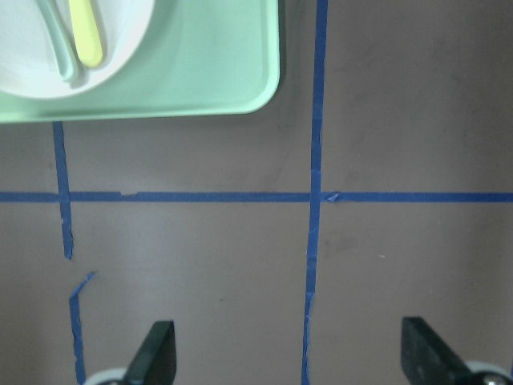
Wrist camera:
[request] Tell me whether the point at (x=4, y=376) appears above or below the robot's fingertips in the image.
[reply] Below.
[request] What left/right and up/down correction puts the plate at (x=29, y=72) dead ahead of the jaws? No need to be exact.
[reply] Left 22 cm and up 15 cm.
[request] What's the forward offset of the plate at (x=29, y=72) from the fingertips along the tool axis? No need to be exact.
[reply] 18 cm.
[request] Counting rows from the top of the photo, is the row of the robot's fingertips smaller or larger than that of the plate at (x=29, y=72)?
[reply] Larger.
